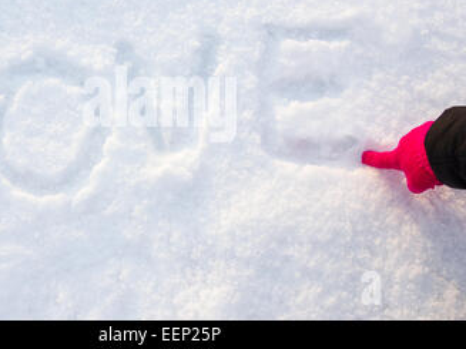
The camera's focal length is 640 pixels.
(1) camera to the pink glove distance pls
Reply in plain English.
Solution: Around 117.8 cm.
